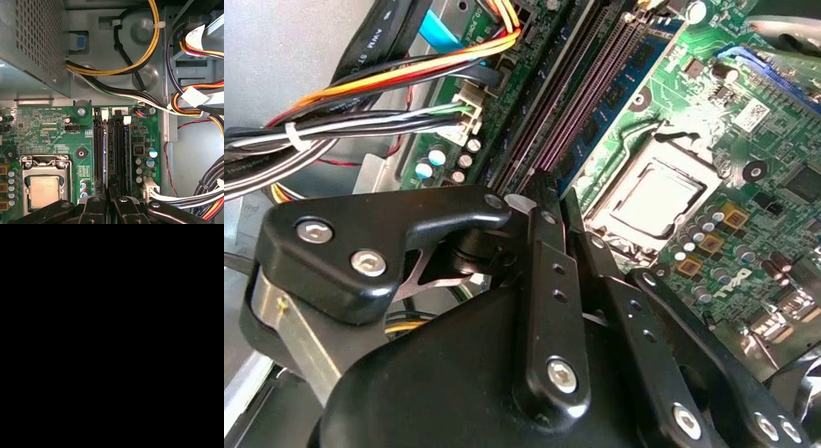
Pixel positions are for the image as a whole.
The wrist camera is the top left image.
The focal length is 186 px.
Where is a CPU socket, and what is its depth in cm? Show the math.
Pixel: (45, 189)
Opposite edges: (23, 185), (71, 182)
Span in pixels = √((71 - 23)² + (185 - 182)²) = 48 px
Actual span ≈ 4.9 cm
Distance from the camera = focal length × actual span / span in pixels = 186 × 4.9 / 48 = 19.0 cm
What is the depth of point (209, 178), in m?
0.144
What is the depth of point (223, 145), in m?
0.204
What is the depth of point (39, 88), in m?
0.128
